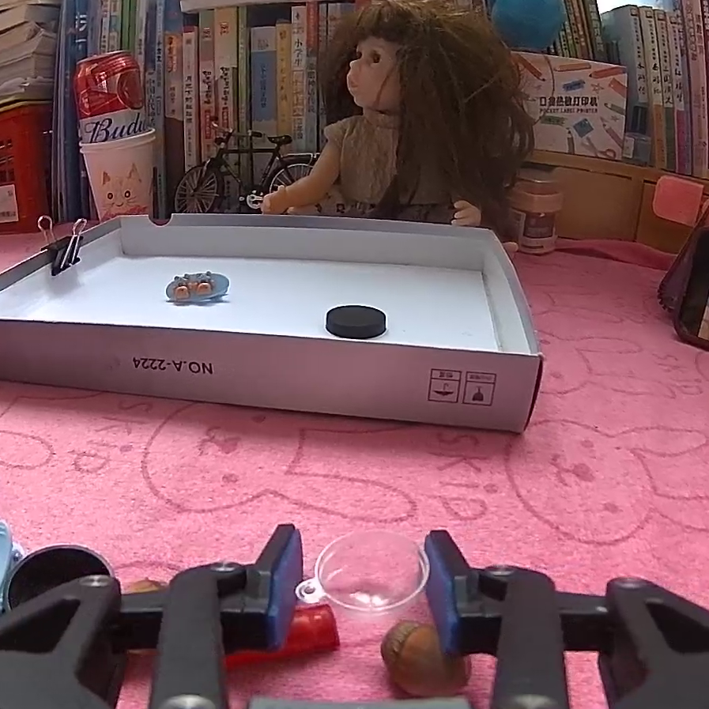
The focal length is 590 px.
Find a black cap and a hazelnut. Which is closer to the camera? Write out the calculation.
Black cap: at (355, 322), depth ~ 32.2 cm
Hazelnut: at (424, 661), depth ~ 13.1 cm
Compare the depths: 13.1 < 32.2
Closer: hazelnut
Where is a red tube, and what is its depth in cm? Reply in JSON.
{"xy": [310, 629], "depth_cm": 14.3}
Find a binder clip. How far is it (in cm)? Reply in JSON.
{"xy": [65, 250], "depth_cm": 36.4}
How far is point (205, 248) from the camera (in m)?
0.448
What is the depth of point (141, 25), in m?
0.506
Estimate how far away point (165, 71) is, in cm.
53.6
